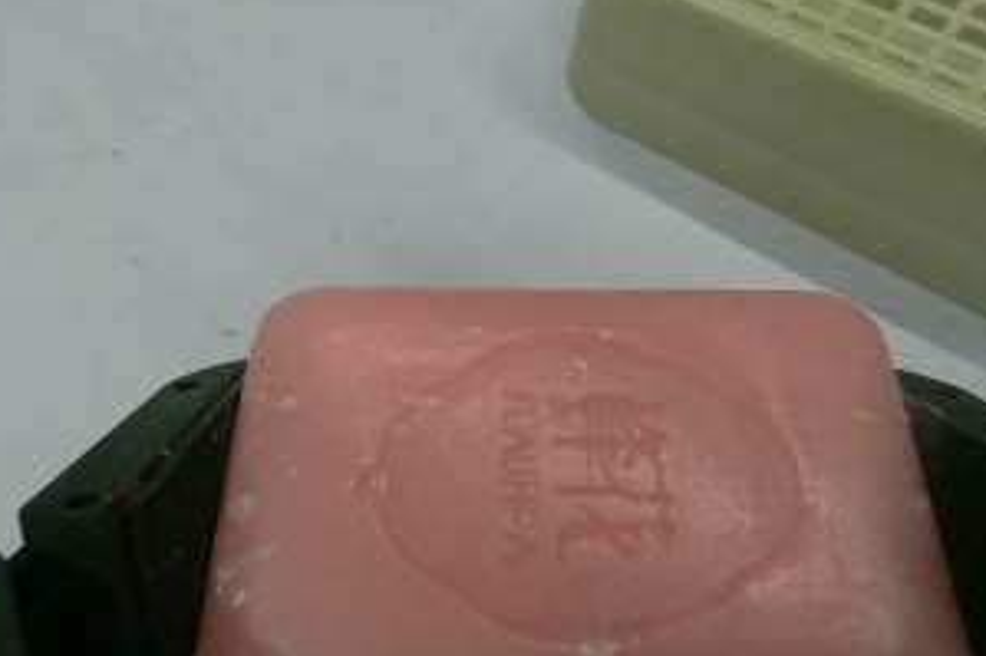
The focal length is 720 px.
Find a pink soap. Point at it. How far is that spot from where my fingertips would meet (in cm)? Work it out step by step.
Where the fingertips would meet: at (550, 417), depth ≈ 11.2 cm
Pink soap: at (582, 519), depth ≈ 6.8 cm
Forward = object depth − fingertip depth = 6.8 − 11.2 = -4.4 cm
Right of the fingertips ≈ 0.0 cm
Down from the fingertips ≈ 0.7 cm
Total distance = √(forward² + right² + down²) = √((-4.4)² + 0.0² + 0.7²) = 4.5 cm
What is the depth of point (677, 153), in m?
0.145
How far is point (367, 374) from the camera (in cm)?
7.7
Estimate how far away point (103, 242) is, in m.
0.137
